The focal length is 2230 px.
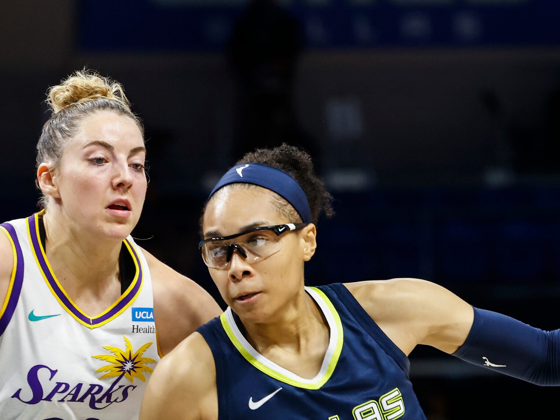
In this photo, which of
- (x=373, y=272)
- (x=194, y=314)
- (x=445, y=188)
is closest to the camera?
(x=194, y=314)

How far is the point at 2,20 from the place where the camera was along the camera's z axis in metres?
28.1

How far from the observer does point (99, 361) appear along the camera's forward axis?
6369 millimetres

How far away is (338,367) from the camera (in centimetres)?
585

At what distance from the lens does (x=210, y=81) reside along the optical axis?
2807cm

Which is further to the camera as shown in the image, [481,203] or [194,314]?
[481,203]

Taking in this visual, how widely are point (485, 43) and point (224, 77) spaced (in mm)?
3534

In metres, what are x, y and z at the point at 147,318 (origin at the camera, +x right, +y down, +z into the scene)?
(-0.39, 0.32, 6.59)

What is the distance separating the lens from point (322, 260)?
75.8ft

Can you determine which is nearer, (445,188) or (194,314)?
(194,314)

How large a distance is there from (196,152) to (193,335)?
21.7m

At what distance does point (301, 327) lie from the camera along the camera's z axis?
6.04 metres

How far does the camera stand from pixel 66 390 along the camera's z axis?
6270 mm

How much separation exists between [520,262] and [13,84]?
23.2 ft

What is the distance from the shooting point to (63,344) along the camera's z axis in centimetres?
632

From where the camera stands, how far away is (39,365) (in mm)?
6260

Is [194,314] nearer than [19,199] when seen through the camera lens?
Yes

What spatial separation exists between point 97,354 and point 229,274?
0.77 metres

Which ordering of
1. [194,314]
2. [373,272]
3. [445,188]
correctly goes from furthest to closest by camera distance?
[445,188], [373,272], [194,314]

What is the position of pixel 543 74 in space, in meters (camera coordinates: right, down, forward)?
(3.31, -1.71, 28.00)

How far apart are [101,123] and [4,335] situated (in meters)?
0.69

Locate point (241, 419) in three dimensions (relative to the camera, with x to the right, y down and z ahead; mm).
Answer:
(-97, 534, 5666)

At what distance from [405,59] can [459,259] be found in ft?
21.4
